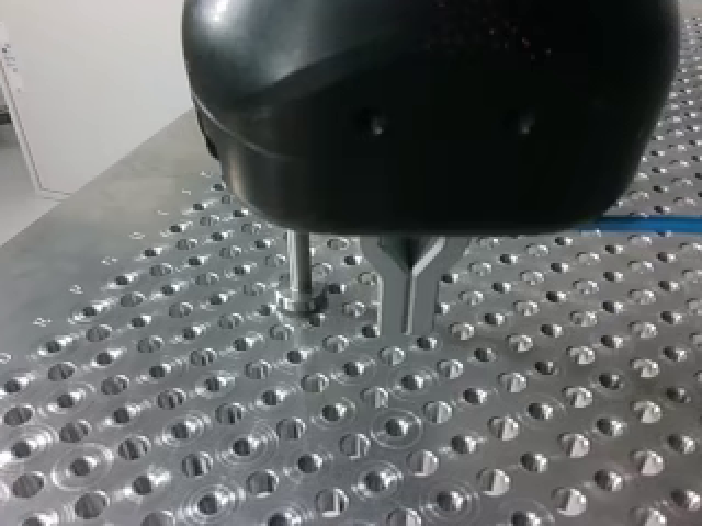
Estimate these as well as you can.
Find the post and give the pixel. (x=299, y=268)
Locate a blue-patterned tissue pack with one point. No blue-patterned tissue pack in this image.
